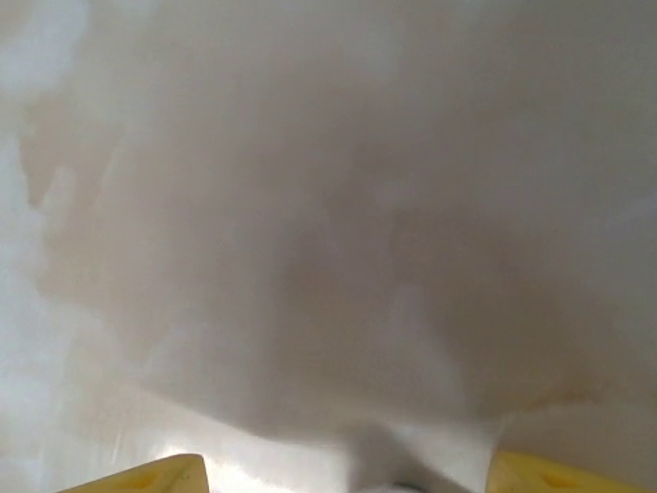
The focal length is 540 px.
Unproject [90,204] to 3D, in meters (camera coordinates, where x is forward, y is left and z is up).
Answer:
(0.105, 0.046, 0.008)

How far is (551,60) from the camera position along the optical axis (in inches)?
3.12

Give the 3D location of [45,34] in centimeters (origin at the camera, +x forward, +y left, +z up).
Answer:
(10.3, 5.3, 3.9)

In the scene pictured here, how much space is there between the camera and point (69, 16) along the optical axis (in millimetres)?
101

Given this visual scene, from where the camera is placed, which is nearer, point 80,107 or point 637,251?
point 637,251

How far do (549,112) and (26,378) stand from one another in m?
0.116

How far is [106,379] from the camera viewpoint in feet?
0.361

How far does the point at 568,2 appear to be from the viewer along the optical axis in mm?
78

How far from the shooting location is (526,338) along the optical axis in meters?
0.085

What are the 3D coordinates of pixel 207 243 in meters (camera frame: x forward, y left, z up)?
(0.099, 0.022, 0.000)

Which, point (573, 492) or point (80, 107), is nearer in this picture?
point (573, 492)

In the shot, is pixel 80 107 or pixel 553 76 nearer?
pixel 553 76

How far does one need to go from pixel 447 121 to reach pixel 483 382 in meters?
0.043

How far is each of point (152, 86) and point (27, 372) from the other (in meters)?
0.068

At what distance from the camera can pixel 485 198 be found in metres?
0.085

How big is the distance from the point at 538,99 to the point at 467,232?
2.3cm

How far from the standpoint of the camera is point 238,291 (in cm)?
9.9

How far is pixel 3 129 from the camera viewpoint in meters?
0.108

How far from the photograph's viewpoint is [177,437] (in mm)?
107

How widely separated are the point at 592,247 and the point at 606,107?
0.021 m

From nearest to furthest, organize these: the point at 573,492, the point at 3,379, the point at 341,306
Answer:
the point at 573,492 < the point at 341,306 < the point at 3,379

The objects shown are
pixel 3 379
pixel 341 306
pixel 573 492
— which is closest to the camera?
pixel 573 492

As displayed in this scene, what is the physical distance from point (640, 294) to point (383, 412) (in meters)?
0.046
